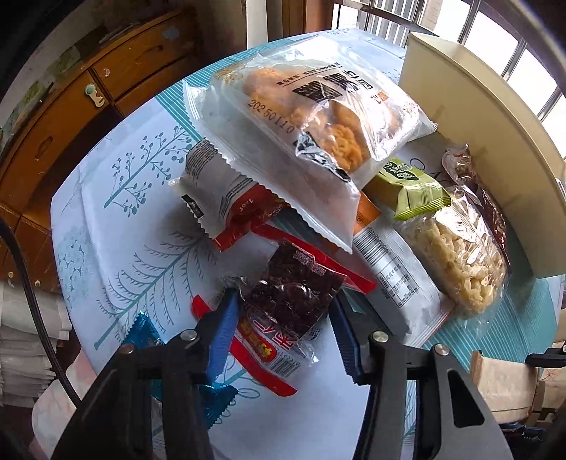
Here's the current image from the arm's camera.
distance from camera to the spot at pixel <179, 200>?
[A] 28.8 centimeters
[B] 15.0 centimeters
B
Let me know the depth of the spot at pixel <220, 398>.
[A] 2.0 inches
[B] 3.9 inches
B
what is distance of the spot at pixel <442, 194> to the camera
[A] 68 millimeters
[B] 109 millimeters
B
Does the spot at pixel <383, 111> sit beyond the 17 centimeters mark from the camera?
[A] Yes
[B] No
B
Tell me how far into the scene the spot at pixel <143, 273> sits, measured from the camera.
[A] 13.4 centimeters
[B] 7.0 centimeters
A
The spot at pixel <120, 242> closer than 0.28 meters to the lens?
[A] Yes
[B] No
A
